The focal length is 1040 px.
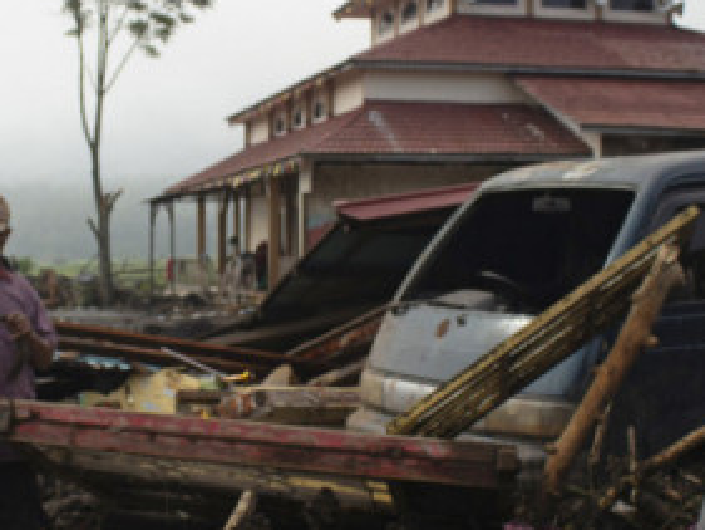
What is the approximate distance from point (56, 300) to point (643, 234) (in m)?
25.8

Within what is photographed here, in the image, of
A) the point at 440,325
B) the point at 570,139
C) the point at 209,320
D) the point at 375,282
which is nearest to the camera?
the point at 440,325

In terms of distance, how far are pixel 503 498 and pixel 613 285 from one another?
103cm

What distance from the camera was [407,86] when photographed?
949 inches

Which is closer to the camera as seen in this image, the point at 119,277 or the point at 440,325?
the point at 440,325

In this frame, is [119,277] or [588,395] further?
[119,277]

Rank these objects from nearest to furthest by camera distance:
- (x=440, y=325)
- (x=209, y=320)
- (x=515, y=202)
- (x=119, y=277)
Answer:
(x=440, y=325)
(x=515, y=202)
(x=209, y=320)
(x=119, y=277)

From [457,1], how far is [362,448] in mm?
24711

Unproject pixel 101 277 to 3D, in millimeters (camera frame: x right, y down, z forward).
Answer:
(-7658, 383, 30977)

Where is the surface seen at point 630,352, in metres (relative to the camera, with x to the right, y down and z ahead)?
(1.04, 0.33, 4.03)

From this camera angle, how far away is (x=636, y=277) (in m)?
4.22

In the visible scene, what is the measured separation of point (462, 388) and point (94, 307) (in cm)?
2508

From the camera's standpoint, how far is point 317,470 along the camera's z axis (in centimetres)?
366

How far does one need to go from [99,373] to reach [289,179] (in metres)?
19.9

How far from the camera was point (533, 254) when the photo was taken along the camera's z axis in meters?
6.08

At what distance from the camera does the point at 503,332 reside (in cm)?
472

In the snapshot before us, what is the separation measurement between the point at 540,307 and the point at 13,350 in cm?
260

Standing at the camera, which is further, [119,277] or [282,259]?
[119,277]

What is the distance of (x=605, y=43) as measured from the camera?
2635cm

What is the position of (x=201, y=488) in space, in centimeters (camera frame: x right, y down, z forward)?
(-59, 87, 397)

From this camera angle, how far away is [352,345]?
27.5ft

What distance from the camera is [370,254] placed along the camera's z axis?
9.23 m

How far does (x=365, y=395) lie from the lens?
17.6 feet
